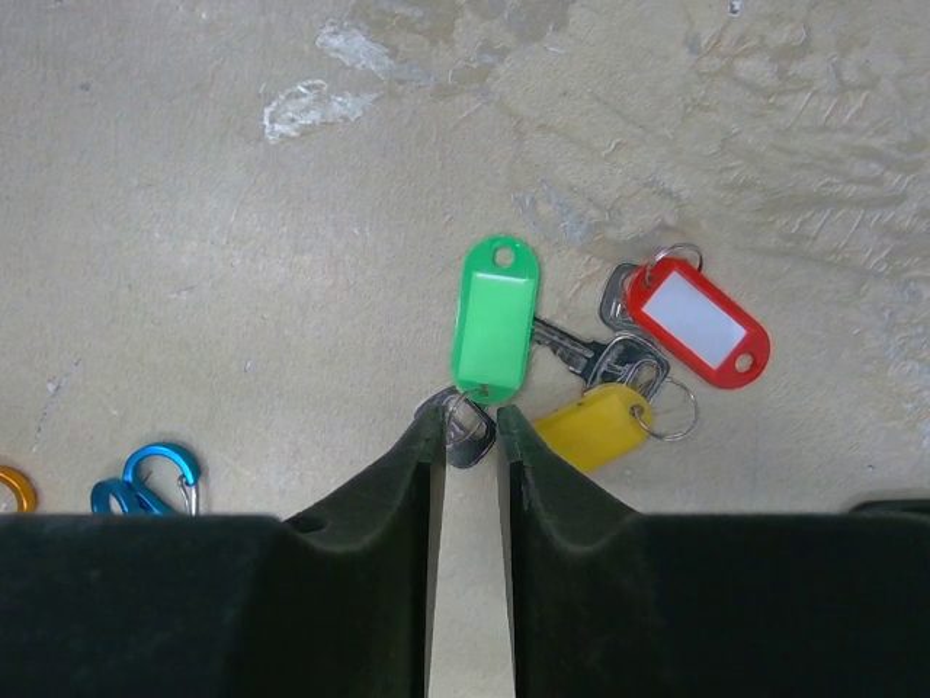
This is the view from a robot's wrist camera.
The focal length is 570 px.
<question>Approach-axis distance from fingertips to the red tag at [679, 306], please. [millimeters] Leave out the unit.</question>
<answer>32</answer>
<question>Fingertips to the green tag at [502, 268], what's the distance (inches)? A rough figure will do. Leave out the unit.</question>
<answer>2</answer>
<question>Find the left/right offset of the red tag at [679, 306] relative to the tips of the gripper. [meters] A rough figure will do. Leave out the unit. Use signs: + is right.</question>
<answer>0.06</answer>
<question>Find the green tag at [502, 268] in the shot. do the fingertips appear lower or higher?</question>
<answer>Lower.</answer>
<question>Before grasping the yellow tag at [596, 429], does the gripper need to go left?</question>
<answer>No.</answer>
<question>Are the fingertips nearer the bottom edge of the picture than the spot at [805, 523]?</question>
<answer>No.</answer>
